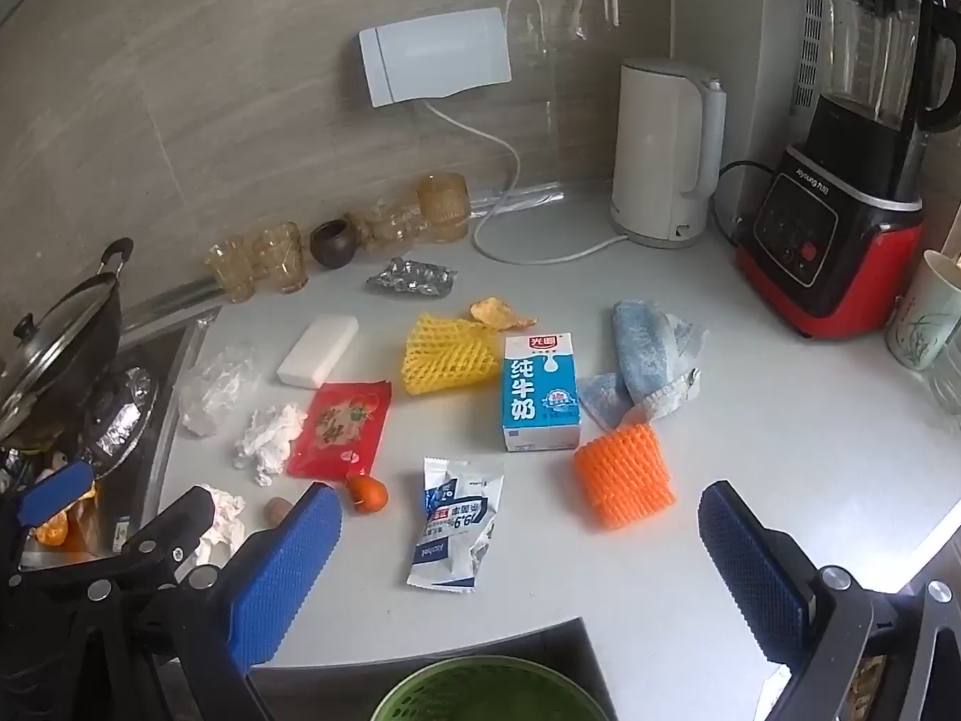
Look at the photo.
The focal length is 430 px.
1. Let's figure out how wide the milk carton seen at (541, 392) is.
About 0.063 meters
2. From this vantage point, how far off is the wipe packet seen at (463, 490)?
About 0.332 meters
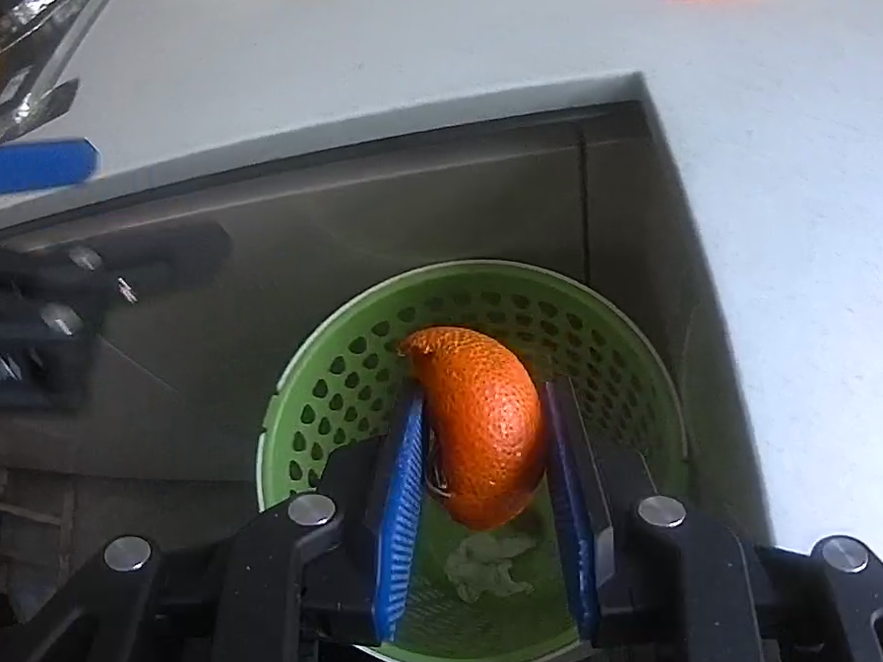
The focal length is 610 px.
3. Let's figure out how wide the small orange seen at (482, 403) is.
About 0.020 meters
4. From this vantage point, how far off is the small orange seen at (482, 403)?
About 0.107 meters
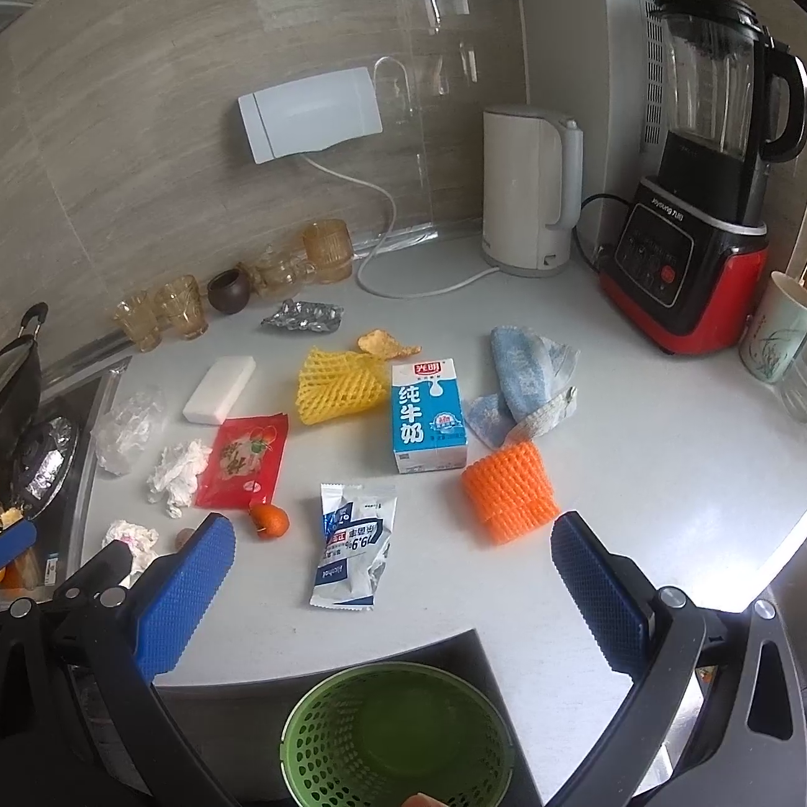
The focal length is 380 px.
5. Let's figure out how wide the wipe packet seen at (356, 511) is.
About 0.052 meters
6. From this vantage point, how far off is the small orange seen at (270, 519)?
About 0.314 meters
